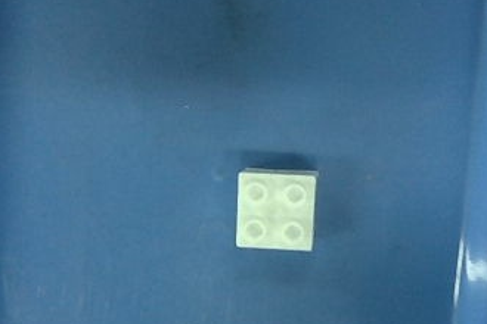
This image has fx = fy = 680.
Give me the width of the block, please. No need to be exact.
0.03 meters.
